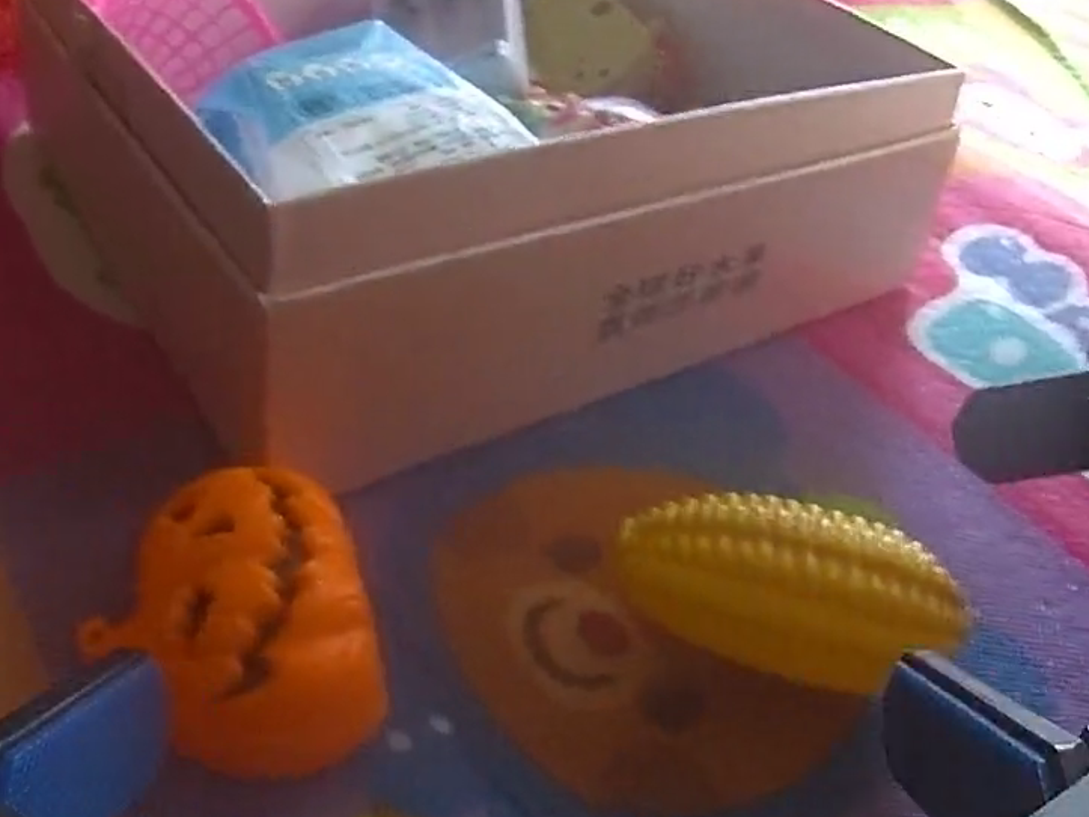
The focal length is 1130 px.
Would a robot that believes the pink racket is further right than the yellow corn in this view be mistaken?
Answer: yes
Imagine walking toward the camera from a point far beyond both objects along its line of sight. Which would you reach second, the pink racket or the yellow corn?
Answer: the yellow corn
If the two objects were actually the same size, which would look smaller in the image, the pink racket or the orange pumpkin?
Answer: the pink racket
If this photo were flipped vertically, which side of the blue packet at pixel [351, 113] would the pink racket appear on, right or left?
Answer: left
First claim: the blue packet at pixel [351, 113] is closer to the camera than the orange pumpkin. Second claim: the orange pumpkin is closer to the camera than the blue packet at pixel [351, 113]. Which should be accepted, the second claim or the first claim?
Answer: the second claim
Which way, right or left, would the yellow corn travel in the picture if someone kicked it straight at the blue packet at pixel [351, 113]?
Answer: left
